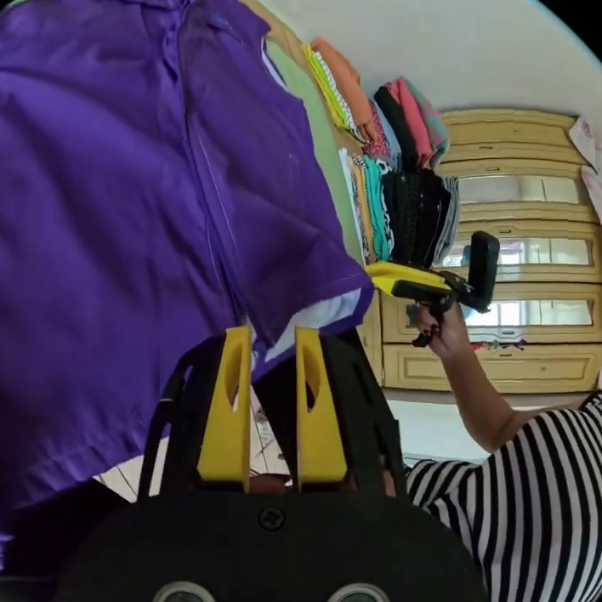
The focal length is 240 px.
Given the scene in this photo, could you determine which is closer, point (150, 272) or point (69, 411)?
point (69, 411)

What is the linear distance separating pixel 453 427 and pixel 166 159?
1905 mm

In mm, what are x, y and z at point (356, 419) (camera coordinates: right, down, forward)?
(20, 40, 74)

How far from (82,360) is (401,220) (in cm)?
71.9

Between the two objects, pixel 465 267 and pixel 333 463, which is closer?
pixel 333 463

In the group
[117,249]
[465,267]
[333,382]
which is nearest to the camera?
[333,382]

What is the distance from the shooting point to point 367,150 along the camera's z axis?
0.917 m

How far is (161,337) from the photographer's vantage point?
141 mm

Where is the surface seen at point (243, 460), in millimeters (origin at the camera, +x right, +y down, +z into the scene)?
(-16, 46, 58)

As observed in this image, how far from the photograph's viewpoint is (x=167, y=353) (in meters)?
0.143

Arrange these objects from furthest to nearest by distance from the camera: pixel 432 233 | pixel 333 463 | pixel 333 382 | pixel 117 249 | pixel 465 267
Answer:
pixel 465 267
pixel 432 233
pixel 117 249
pixel 333 382
pixel 333 463

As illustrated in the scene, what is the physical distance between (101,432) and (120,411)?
1.8 centimetres

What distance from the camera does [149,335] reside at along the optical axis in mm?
134

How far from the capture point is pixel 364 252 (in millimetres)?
644

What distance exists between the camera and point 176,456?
0.055 m

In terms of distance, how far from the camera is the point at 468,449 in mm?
1283

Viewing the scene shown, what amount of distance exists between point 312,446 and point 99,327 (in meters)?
0.132

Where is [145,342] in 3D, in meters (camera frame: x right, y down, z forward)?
(-0.099, 0.024, 0.131)

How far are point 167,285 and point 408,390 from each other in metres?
1.723

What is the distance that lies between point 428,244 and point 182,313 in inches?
39.09

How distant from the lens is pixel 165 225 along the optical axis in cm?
15.6

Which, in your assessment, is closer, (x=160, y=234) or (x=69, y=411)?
(x=69, y=411)

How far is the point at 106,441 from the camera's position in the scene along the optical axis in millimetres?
91
